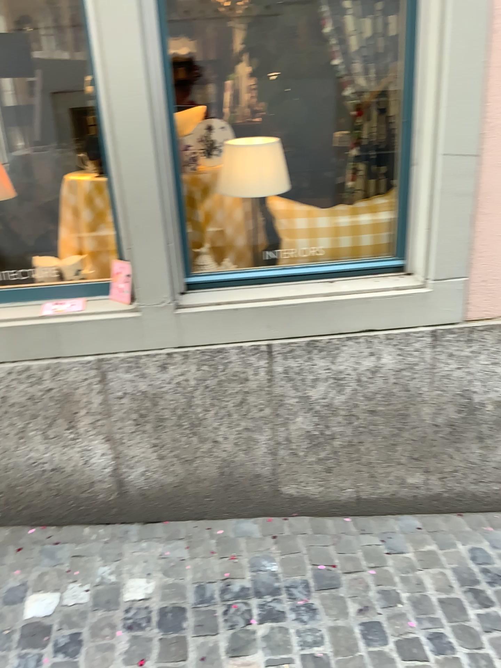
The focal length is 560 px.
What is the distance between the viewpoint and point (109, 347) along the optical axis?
2.01 metres

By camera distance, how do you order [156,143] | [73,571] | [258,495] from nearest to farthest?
1. [156,143]
2. [73,571]
3. [258,495]

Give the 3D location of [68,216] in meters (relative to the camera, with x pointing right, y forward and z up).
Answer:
(-0.79, 2.42, 0.48)

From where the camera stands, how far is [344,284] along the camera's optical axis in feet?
6.88

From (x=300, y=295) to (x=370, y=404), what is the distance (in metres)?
0.51

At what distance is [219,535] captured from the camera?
218 centimetres

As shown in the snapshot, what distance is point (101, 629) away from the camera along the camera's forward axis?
69.9 inches

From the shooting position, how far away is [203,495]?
224 cm

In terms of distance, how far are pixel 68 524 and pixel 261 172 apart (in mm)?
1566

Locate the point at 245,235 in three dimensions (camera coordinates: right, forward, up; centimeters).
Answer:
(-2, 237, 39)

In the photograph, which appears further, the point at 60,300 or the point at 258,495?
the point at 258,495

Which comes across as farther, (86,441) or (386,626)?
(86,441)

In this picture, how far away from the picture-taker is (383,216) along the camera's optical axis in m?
2.17

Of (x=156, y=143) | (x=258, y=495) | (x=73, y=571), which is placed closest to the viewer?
(x=156, y=143)

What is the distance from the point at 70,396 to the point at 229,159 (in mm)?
1061

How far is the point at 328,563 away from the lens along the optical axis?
81.1 inches

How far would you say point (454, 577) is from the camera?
2025 millimetres

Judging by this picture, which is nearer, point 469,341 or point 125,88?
point 125,88

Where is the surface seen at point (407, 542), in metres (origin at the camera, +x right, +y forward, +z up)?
(0.61, 2.17, -0.84)

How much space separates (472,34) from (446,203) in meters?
0.53

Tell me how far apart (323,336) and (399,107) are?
94cm

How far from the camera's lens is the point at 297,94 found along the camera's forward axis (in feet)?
10.4

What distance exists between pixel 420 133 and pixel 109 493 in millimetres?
1782
